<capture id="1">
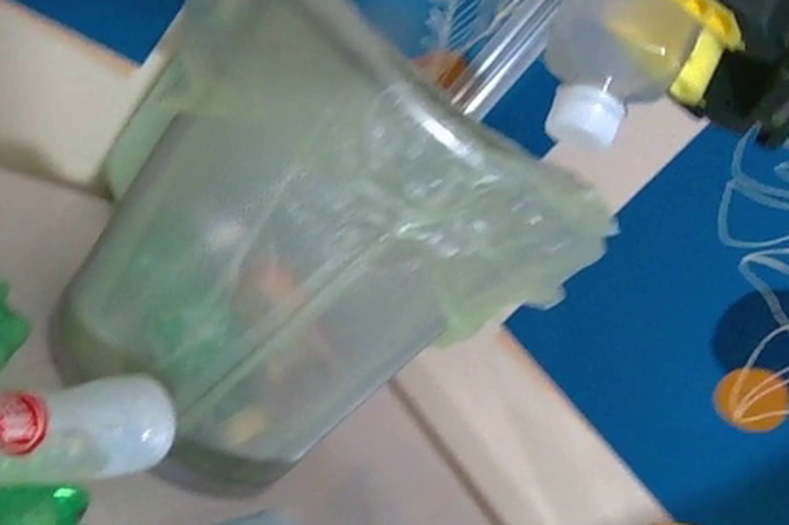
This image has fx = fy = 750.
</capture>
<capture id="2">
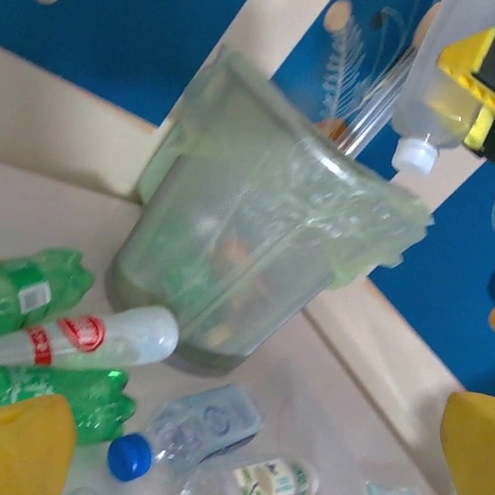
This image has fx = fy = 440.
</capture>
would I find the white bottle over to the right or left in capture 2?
Left.
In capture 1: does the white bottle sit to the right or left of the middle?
Left.
